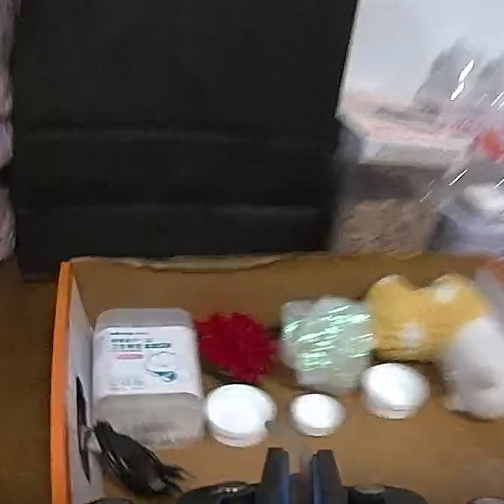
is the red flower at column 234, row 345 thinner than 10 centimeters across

yep

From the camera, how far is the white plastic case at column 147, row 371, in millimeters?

approximately 302 millimeters

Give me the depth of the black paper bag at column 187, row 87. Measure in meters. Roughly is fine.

approximately 0.37 meters

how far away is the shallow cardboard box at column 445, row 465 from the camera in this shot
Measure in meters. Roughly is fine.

approximately 0.34 meters

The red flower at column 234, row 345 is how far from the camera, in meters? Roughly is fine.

approximately 0.35 meters

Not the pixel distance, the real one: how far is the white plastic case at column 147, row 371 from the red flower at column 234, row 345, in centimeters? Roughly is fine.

approximately 7 centimeters

